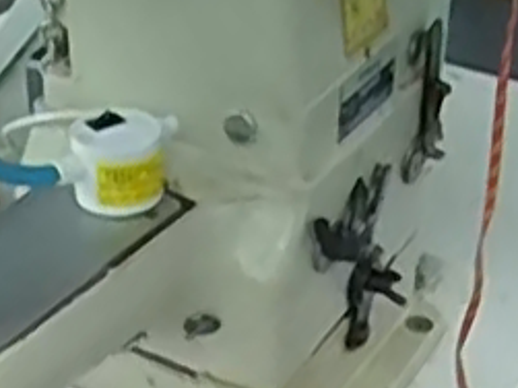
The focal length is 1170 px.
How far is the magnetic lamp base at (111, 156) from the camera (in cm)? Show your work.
Edge pixels: (60, 165), (165, 165)
True span ≈ 4.2 cm
Apparent span = 165 - 60 = 105 px
Distance from the camera = focal length · true span / apparent span = 1170 · 4.2 / 105 = 46.8 cm
